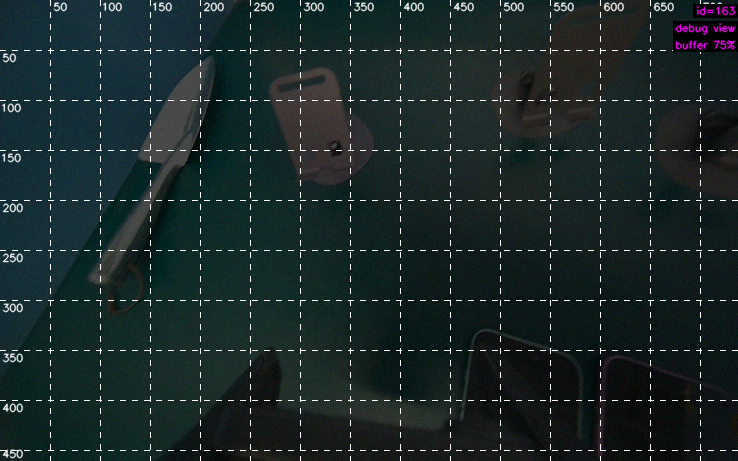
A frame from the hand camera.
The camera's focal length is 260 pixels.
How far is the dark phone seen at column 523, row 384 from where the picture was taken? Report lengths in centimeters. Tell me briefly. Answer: That's 7.2 cm.
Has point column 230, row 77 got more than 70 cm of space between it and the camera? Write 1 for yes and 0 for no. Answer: 0
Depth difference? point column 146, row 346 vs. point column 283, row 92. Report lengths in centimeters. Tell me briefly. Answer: 3.6 cm more distance.
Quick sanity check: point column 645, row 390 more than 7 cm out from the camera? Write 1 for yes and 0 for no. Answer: 1
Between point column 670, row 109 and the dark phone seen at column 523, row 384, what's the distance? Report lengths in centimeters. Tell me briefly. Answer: About 31.0 cm apart.
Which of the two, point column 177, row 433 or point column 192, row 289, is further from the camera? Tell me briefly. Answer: My answer is point column 192, row 289.
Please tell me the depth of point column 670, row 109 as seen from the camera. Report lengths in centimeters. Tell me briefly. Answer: About 23.3 cm from the camera.
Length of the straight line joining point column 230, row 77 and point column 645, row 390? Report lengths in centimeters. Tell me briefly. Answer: Approximately 51.6 cm.
